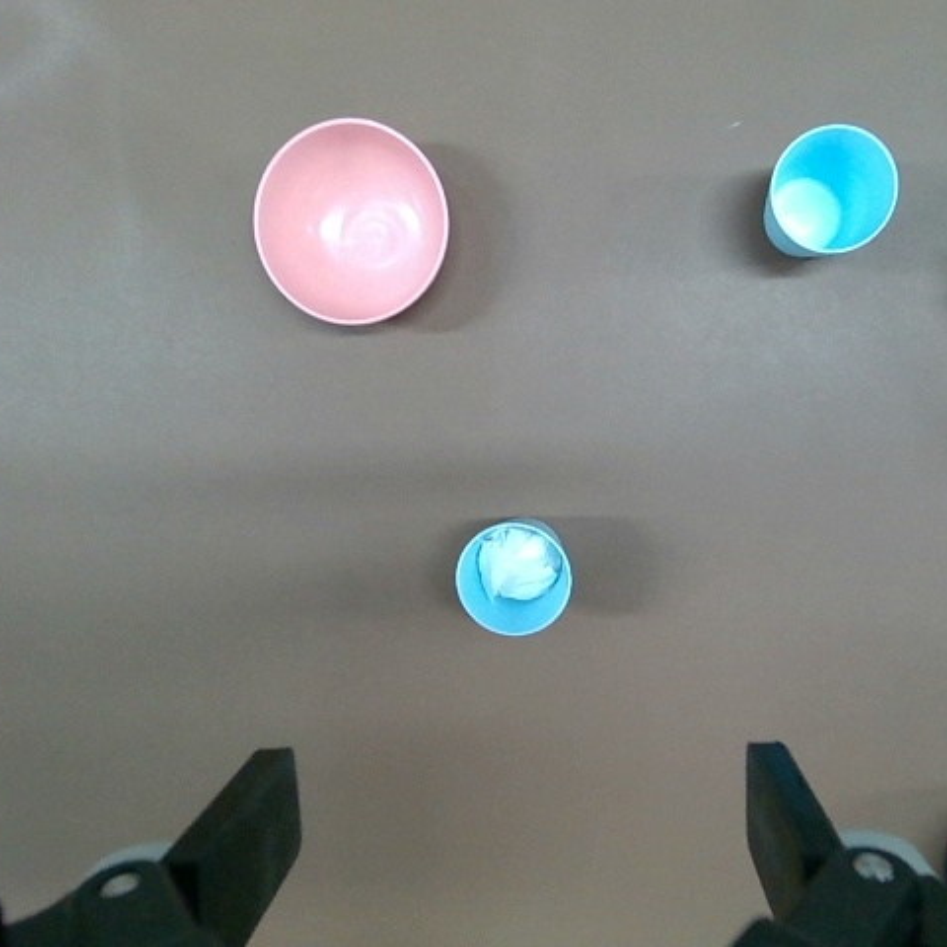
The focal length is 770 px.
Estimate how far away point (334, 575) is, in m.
0.60
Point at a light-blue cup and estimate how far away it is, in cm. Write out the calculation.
Position in the image: (835, 178)
Edges: (830, 125), (830, 253)
Size in pixels = 253 − 125 = 128 px
Real size ≈ 8.7 cm
Depth = focal length × real size ÷ size in pixels = 770 × 8.7 ÷ 128 = 52.3 cm
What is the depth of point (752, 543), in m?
0.57
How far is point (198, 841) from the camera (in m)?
0.12
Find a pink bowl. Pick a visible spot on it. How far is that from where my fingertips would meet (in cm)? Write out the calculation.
Where the fingertips would meet: at (524, 754), depth ≈ 16.4 cm
Pink bowl: at (348, 202), depth ≈ 54.7 cm
Ahead = object depth − fingertip depth = 54.7 − 16.4 = 38.3 cm
Right of the fingertips ≈ -15.2 cm
Down from the fingertips ≈ -25.7 cm
Straight-line distance = √(ahead² + right² + down²) = √(38.3² + (-15.2)² + (-25.7)²) = 48.6 cm
